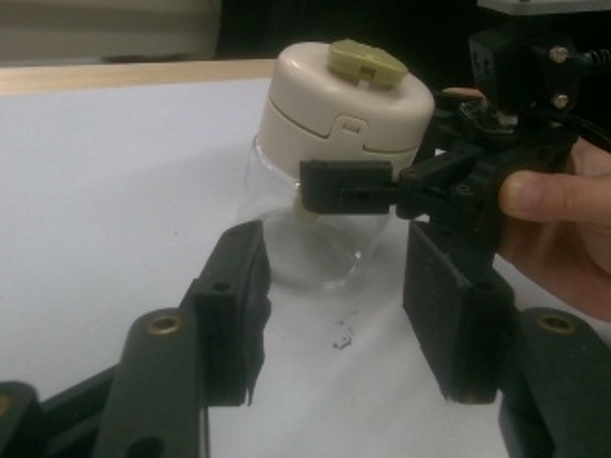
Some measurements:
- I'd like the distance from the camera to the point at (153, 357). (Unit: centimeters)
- Close to 6.2 cm.
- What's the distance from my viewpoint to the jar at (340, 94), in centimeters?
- 17.0 cm, roughly.
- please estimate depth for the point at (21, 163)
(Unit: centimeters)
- Looks like 25.3 cm.
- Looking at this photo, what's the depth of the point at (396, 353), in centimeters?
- The point at (396, 353) sits about 22.1 cm away.
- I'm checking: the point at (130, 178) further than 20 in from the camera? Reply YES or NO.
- NO.
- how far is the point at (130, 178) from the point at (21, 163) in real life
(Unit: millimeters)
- My estimate is 65 mm.
